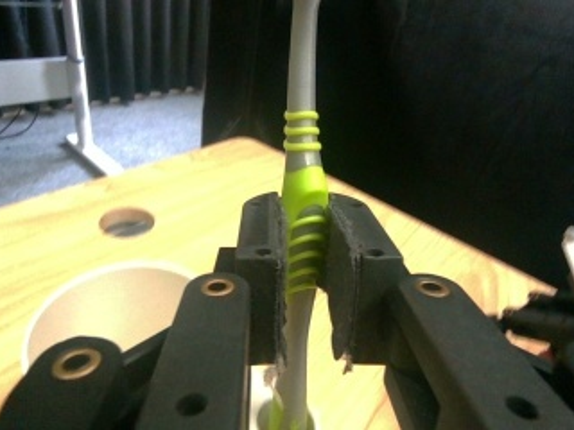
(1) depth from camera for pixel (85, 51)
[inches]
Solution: 80.2
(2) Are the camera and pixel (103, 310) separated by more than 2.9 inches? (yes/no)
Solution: Yes.
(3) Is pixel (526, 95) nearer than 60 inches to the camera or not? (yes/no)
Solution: Yes.
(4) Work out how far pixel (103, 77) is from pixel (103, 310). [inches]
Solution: 93.7
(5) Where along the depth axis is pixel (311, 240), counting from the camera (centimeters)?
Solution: 10.2
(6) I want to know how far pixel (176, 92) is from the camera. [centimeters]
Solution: 265.1
